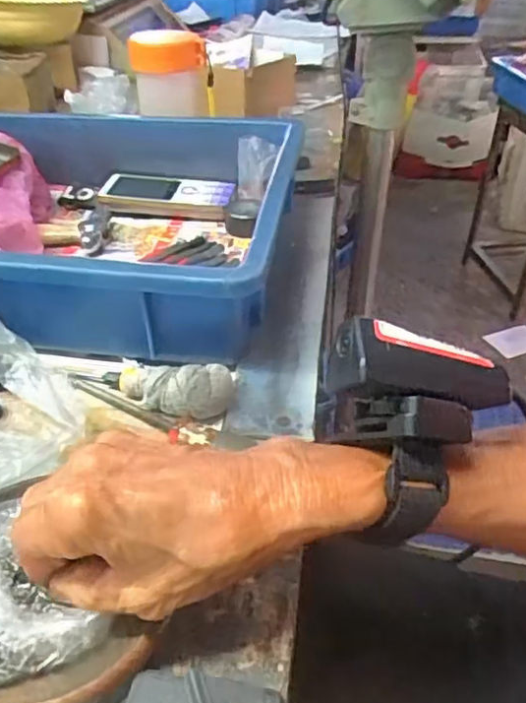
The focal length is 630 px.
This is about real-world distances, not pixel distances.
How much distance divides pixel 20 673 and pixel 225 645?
0.081m

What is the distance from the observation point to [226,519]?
0.224 metres

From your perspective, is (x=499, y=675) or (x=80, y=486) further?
(x=499, y=675)

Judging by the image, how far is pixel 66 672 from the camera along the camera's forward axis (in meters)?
0.244

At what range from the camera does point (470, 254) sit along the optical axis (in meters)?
1.777

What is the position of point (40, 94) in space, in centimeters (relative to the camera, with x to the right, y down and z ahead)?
(-28.4, -32.9, 80.5)

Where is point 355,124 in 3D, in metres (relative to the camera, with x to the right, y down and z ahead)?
(0.112, -0.274, 0.769)

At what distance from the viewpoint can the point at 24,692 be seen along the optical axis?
237mm

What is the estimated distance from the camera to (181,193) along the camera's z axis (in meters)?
0.575

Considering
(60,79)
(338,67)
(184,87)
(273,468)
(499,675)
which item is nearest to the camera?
(273,468)

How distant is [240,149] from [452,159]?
1.881 metres

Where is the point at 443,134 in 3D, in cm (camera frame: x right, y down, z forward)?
(61.8, -74.1, 218.4)

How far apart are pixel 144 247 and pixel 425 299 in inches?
51.19

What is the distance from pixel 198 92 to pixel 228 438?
17.36 inches

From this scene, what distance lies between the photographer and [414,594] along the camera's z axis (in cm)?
37.0

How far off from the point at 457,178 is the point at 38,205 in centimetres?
201.8

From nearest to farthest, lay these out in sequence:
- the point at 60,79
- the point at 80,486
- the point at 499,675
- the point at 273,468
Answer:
the point at 80,486, the point at 273,468, the point at 499,675, the point at 60,79

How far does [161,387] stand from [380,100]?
0.534m

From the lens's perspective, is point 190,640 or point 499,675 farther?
point 499,675

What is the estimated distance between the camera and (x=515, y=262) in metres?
1.782

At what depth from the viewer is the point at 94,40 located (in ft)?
3.209

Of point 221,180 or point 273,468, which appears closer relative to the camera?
point 273,468

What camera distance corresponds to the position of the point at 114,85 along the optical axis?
79.3 centimetres
